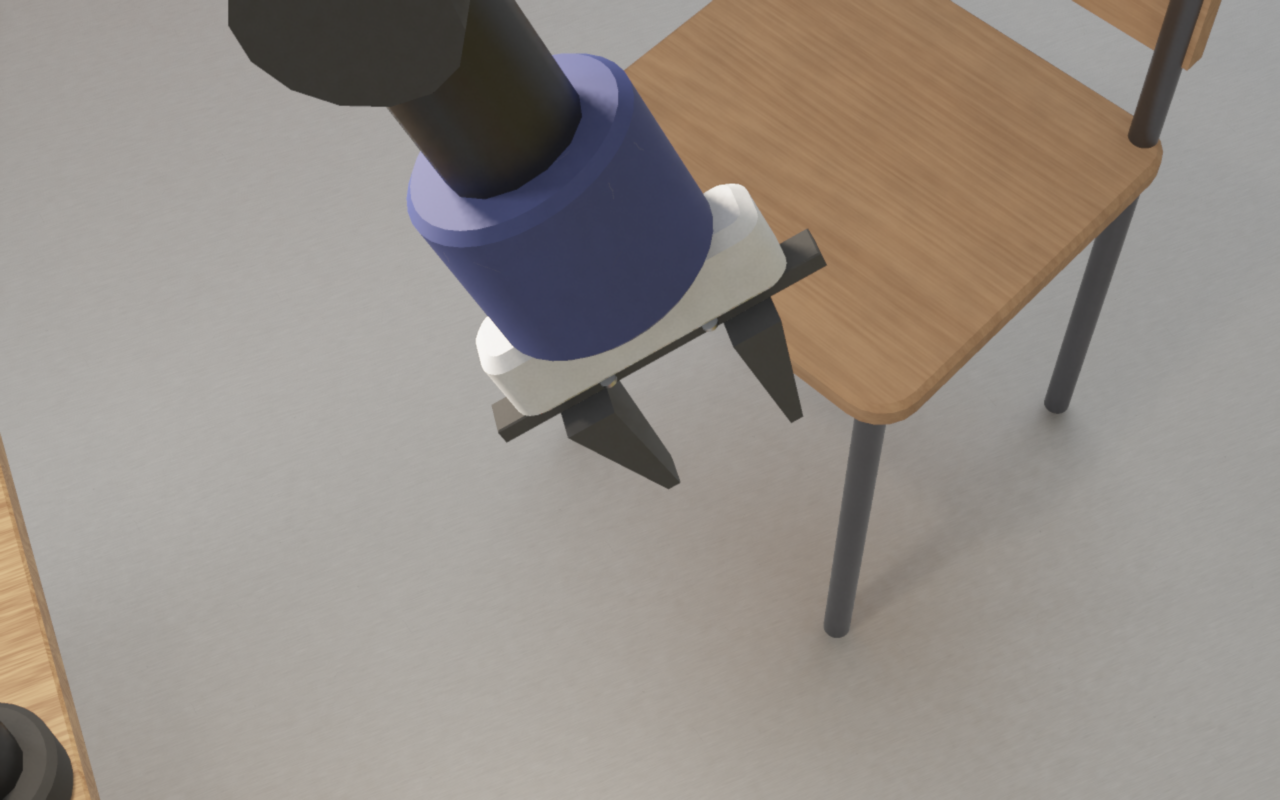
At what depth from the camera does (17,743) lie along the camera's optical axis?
0.868 meters

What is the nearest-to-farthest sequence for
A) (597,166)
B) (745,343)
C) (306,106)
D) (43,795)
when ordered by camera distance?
(597,166), (745,343), (43,795), (306,106)

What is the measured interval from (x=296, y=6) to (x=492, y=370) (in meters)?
0.137

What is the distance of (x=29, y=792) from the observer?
2.817 feet

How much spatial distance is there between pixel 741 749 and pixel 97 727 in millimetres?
663

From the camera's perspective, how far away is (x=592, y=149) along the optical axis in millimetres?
455

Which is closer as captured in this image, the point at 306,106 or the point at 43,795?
the point at 43,795

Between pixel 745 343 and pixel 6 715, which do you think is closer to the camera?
pixel 745 343

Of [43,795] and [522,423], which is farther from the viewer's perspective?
[43,795]

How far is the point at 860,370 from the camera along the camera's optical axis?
152.4cm

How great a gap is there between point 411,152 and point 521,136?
1844 mm

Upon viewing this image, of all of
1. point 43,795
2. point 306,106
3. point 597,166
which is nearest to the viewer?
point 597,166

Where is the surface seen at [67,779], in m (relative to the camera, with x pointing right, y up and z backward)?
(-0.280, -0.186, -0.884)

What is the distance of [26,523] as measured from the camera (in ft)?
6.527

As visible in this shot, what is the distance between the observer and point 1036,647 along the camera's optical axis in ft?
6.180

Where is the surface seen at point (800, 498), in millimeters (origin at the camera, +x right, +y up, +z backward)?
(176, -108, -1984)

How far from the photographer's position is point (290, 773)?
1.828 m

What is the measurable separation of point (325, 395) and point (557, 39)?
0.602 m

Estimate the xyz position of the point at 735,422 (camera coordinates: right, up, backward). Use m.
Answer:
(0.108, -0.025, -2.038)

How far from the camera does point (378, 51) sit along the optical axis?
1.372 feet

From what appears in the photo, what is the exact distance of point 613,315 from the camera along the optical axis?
0.476 m

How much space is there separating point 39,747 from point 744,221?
536 mm

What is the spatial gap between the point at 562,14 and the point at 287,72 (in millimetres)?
2001
